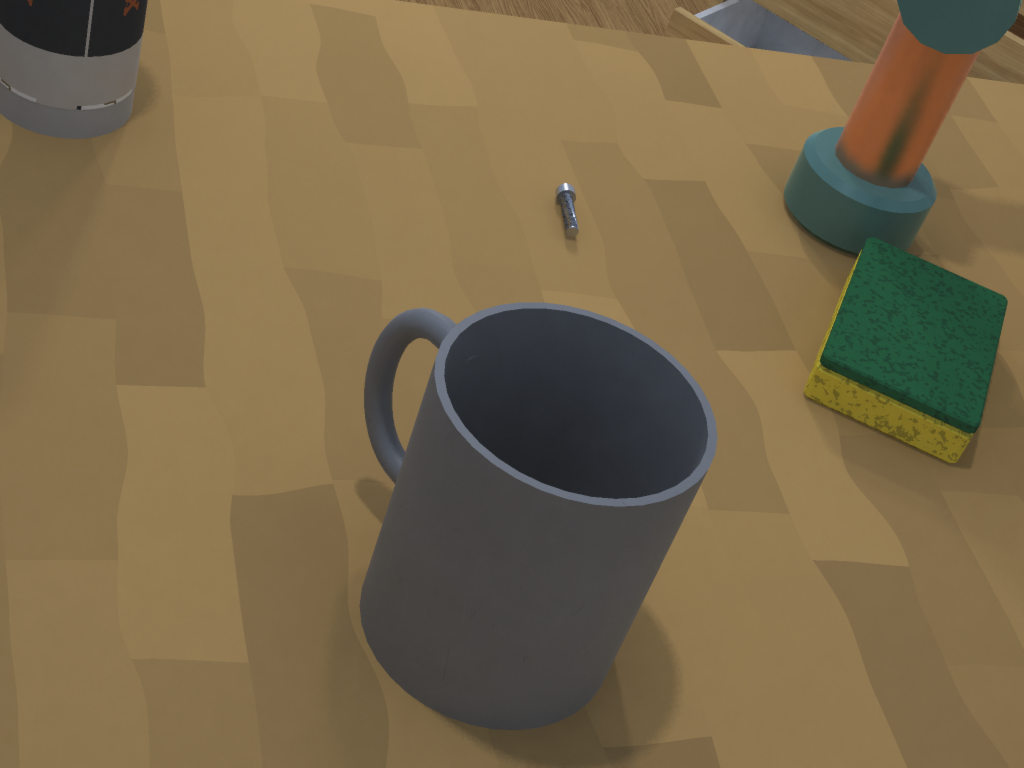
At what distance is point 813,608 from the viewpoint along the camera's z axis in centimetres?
60.2

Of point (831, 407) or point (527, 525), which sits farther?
point (831, 407)

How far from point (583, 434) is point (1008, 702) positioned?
193mm

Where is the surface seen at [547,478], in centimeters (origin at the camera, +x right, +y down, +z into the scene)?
(1.2, 3.3, 56.3)

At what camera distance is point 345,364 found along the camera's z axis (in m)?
0.633

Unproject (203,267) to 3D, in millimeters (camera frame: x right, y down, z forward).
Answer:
(-125, -47, 653)

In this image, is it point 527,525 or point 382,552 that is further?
point 382,552

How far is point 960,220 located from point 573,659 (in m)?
0.446

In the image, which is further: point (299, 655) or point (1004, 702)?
point (1004, 702)

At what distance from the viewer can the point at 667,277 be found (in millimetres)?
738

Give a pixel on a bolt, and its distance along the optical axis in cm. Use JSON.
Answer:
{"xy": [568, 208], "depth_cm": 74.5}

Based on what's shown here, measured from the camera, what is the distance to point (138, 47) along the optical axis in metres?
0.692

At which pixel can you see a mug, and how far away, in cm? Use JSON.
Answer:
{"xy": [506, 548], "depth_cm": 46.9}

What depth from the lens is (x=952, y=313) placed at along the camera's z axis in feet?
2.410

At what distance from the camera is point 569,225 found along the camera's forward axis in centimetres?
73.6

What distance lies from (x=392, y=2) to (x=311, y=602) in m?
0.425

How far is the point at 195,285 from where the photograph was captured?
643 millimetres

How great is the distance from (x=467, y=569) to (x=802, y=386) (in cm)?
27.0

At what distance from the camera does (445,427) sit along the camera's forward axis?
0.466 m
